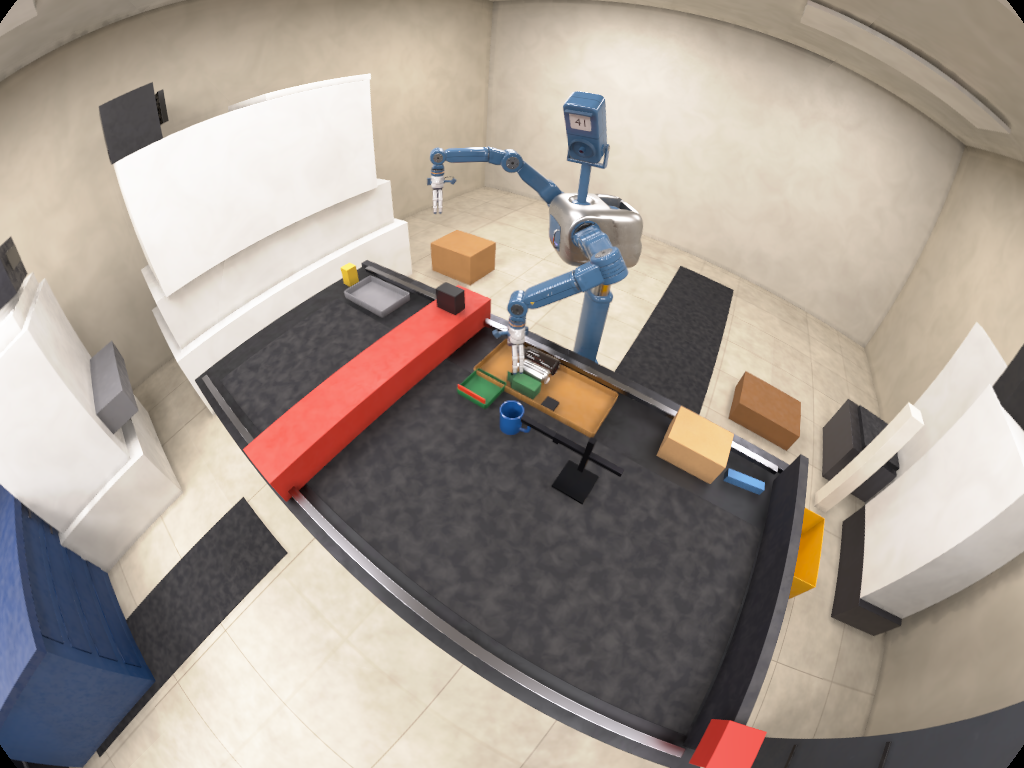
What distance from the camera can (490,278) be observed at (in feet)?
11.301

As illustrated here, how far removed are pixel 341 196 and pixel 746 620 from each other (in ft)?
10.660

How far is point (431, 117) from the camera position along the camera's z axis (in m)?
3.800

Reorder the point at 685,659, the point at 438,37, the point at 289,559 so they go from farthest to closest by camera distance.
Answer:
the point at 438,37
the point at 289,559
the point at 685,659

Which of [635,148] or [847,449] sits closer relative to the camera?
[847,449]

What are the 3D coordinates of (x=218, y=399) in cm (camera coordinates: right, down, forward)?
(-115.5, 6.1, 117.3)

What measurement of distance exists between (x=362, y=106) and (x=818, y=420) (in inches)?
172.62

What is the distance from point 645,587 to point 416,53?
16.453 ft

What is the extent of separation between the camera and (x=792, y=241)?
10.968 feet

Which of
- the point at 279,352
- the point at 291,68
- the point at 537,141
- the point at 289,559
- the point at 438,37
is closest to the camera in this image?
the point at 279,352

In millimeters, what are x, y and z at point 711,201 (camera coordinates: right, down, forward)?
(2372, -2170, 3697)

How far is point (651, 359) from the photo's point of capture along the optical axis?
280.3cm

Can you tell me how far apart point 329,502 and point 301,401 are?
13.49 inches

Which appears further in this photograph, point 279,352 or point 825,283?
point 825,283

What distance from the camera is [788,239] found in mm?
3363

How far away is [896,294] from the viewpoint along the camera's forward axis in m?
2.722

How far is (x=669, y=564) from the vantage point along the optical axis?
0.937 metres

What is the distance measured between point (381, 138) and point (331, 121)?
1.763m

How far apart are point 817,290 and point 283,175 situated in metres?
5.447

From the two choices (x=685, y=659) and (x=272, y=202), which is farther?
(x=272, y=202)

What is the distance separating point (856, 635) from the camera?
1267mm

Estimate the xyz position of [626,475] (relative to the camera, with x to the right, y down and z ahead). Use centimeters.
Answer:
(36.4, 29.1, 114.0)

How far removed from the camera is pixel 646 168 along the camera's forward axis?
391.0cm
